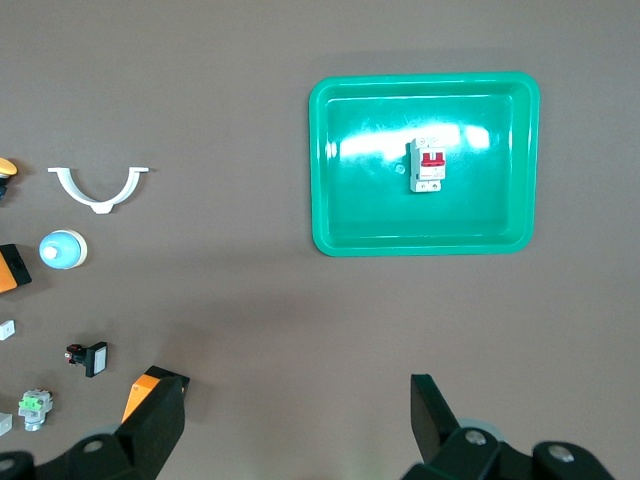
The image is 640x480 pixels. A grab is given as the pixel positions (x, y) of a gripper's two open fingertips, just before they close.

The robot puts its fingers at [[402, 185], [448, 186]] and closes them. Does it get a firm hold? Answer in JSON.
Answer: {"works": true}

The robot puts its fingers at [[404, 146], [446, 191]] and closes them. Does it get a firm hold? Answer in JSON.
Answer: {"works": true}

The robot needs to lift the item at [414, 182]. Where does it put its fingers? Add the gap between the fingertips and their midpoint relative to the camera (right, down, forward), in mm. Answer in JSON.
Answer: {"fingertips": [[405, 164], [447, 164]], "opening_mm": 61, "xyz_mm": [150, -112, 560]}

